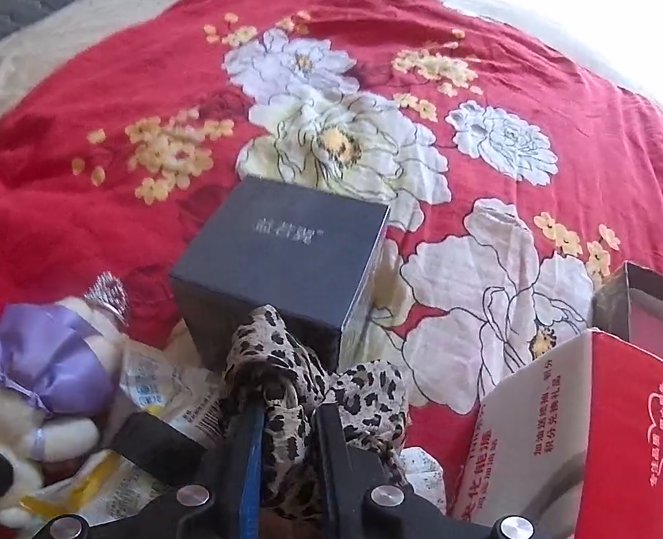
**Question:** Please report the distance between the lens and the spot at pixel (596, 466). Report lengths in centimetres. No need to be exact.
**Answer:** 10

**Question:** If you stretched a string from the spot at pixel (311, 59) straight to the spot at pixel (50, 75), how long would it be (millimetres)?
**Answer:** 270

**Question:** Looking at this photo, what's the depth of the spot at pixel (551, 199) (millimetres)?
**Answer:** 291

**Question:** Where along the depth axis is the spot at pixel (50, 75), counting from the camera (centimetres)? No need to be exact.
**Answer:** 32

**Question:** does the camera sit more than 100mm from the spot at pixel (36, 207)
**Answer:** yes

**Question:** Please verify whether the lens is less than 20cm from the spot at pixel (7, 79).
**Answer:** no

